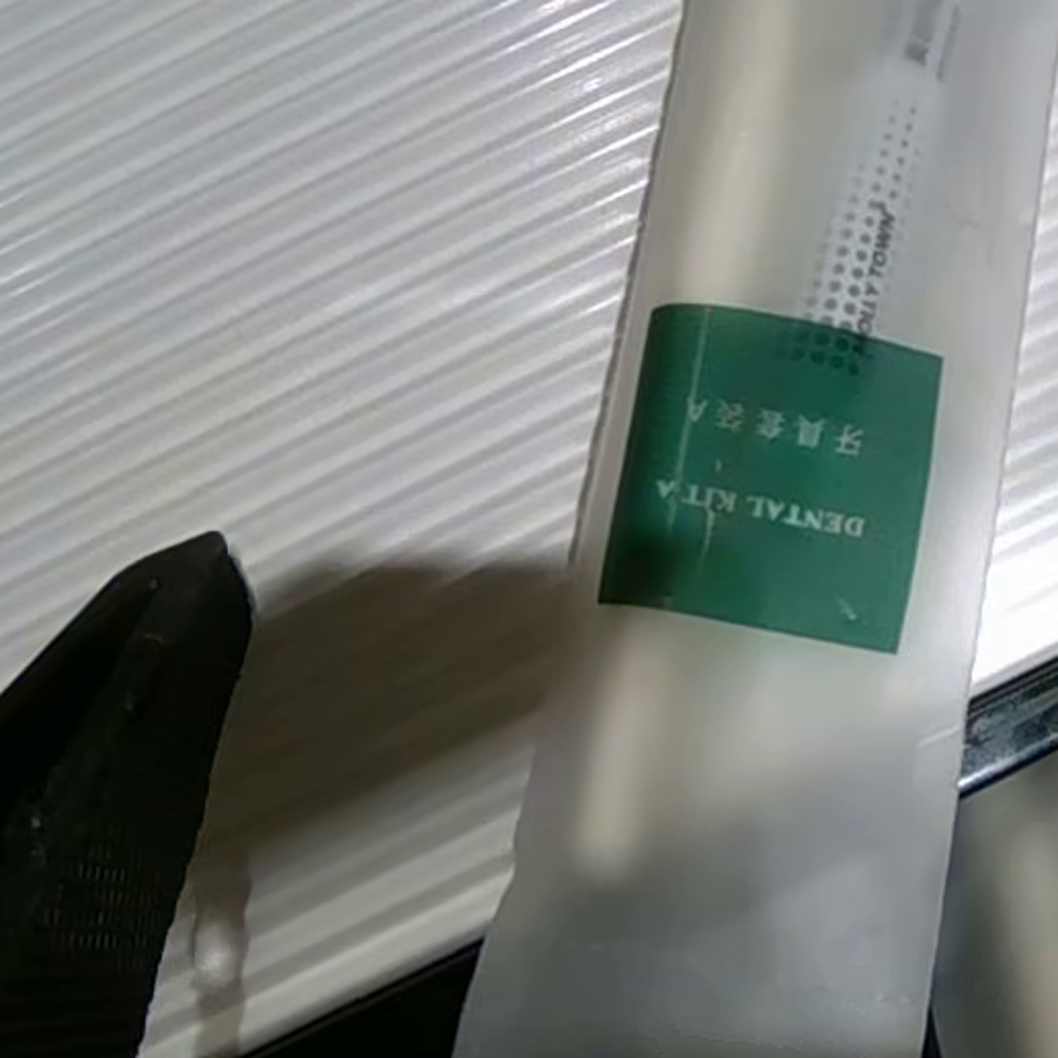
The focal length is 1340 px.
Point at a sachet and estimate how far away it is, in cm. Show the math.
Pixel: (776, 474)
Edges: (573, 566), (974, 629)
Size in the image = sqrt((974 - 573)**2 + (629 - 566)**2) = 406 px
Actual size ~ 3.7 cm
Depth = focal length * actual size / size in the image = 1340 * 3.7 / 406 = 12.2 cm
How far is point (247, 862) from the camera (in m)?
0.129
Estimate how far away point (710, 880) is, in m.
0.117
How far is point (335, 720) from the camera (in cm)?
13.0
